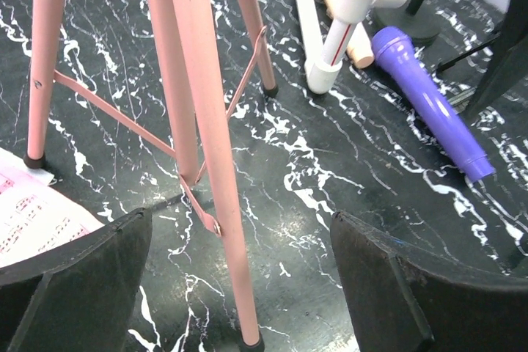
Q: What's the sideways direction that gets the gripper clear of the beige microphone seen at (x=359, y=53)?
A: Left.
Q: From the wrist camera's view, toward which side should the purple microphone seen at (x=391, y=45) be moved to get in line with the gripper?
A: Left.
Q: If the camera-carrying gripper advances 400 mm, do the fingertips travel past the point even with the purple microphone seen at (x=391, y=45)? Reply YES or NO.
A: YES.
